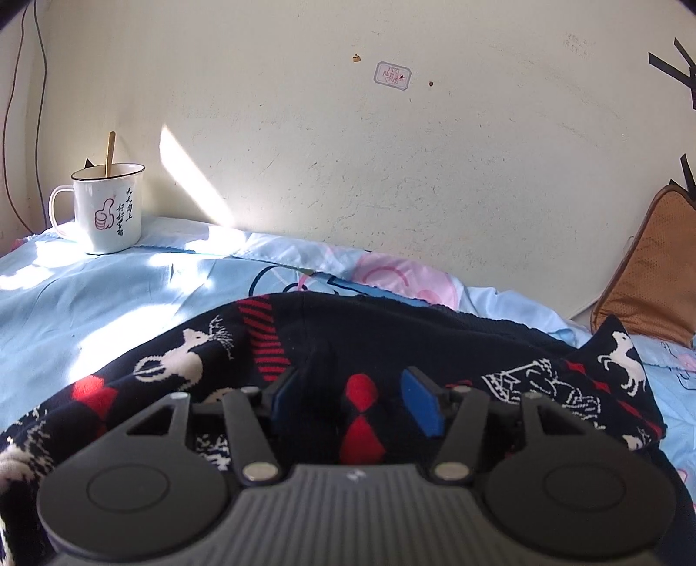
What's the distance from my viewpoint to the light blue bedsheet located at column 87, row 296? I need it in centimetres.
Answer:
19.2 centimetres
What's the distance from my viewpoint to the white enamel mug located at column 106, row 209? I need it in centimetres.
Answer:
24.2 centimetres
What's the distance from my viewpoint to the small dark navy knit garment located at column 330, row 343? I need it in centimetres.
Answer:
20.7 centimetres
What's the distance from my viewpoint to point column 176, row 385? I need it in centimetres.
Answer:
13.5 centimetres
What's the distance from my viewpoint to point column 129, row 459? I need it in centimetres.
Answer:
5.4 centimetres
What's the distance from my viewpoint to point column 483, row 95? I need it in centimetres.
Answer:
25.7 centimetres
